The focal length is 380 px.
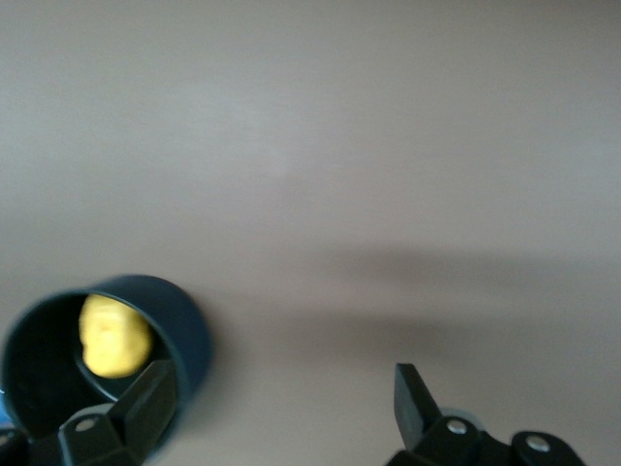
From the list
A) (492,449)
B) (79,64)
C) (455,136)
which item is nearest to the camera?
(492,449)

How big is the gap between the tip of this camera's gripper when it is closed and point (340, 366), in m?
0.239

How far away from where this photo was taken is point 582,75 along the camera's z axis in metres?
0.337

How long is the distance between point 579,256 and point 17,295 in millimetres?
586

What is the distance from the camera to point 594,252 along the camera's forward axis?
352 millimetres

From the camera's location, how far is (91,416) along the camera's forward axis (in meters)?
0.115

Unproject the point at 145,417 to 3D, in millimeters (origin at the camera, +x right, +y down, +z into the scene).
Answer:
(-55, 60, 122)

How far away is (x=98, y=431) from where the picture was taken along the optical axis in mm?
103

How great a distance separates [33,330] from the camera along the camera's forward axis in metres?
0.347

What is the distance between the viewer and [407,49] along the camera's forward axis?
0.349 m

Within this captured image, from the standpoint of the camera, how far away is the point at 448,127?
13.87 inches

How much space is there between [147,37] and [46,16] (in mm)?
107

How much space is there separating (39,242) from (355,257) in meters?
0.340

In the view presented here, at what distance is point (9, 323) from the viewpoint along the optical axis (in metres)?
0.418

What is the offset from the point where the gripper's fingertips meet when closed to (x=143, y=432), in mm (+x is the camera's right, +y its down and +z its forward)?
(-44, 5, -43)

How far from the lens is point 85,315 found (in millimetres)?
360

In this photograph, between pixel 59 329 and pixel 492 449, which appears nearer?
pixel 492 449

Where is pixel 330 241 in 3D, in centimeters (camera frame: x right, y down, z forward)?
(1.7, 0.7, 37.4)

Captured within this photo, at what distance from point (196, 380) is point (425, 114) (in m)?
0.334

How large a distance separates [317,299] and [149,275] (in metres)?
0.179

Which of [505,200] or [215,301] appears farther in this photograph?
[215,301]

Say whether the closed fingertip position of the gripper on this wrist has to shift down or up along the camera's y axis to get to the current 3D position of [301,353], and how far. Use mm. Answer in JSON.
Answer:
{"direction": "down", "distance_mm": 64}

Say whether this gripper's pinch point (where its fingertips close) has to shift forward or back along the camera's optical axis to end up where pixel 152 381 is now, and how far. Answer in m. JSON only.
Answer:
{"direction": "back", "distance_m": 0.033}

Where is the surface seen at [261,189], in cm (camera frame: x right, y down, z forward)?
(-5.1, -4.5, 37.6)

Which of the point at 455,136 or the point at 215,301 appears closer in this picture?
the point at 455,136

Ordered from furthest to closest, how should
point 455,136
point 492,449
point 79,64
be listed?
point 79,64, point 455,136, point 492,449

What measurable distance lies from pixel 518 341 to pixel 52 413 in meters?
0.461
